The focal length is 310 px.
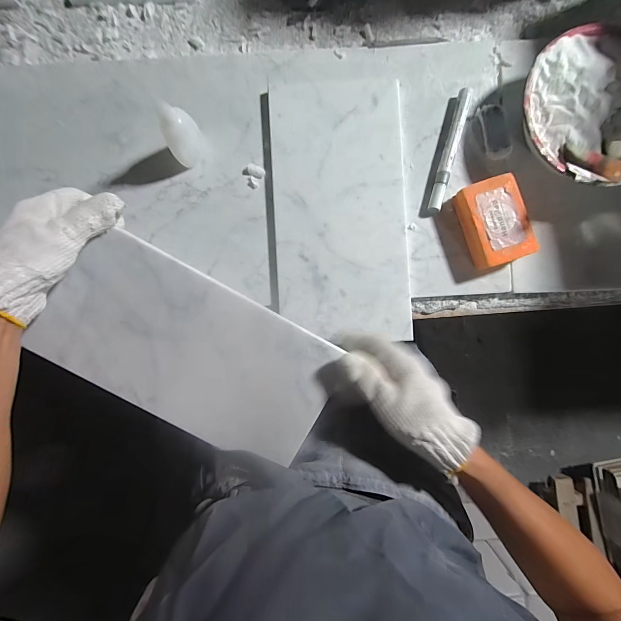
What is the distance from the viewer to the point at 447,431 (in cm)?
25.7

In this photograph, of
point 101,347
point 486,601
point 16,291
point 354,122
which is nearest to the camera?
point 486,601

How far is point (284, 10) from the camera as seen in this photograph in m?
0.386

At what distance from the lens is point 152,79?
369 mm

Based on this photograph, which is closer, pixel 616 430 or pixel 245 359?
pixel 245 359

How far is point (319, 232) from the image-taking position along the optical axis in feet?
1.174

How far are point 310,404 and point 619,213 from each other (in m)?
0.427

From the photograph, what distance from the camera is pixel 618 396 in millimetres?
1189

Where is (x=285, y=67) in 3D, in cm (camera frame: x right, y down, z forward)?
(-3.0, -29.2, 37.3)

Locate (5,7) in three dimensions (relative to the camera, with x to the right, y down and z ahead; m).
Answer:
(-0.379, -0.377, 0.385)

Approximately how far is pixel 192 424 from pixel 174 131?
300 millimetres

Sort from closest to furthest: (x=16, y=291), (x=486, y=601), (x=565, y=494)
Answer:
(x=486, y=601) < (x=16, y=291) < (x=565, y=494)

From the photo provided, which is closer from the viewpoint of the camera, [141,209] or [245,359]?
[245,359]

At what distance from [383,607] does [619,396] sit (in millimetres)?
1562

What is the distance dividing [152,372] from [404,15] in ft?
1.705

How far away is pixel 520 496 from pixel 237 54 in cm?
55.7

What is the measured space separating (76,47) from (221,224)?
292 millimetres

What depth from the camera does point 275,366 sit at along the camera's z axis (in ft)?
1.025

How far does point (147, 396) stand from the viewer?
316 millimetres

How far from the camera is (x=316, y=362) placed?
1.013ft

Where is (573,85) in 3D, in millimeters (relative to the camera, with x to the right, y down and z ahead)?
(278, -238, 328)

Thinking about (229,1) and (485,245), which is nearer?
(485,245)

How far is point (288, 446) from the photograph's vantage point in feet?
1.056
